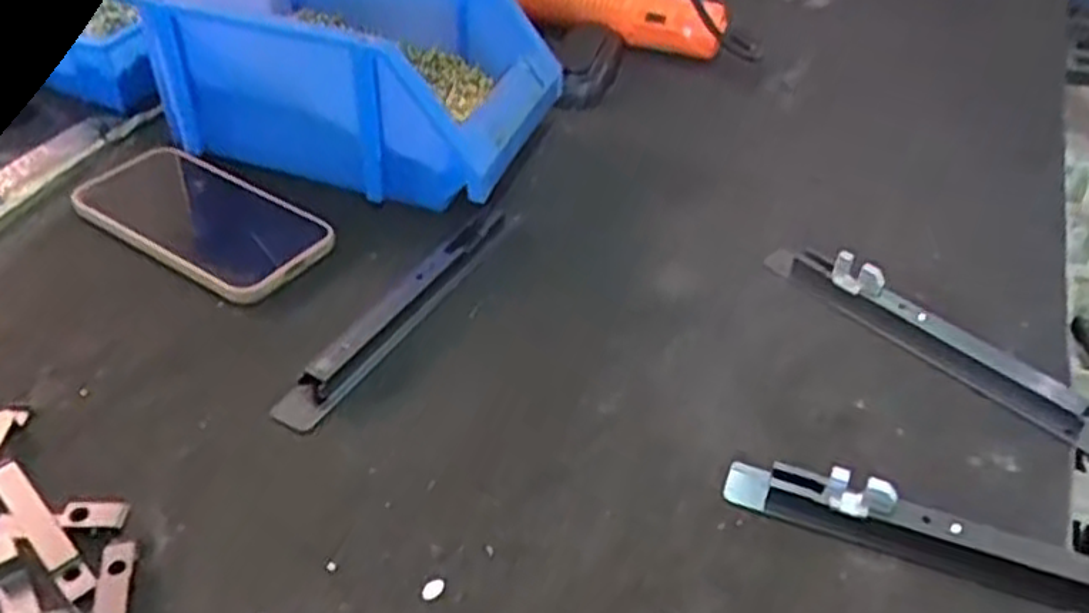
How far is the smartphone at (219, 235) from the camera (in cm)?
55.0
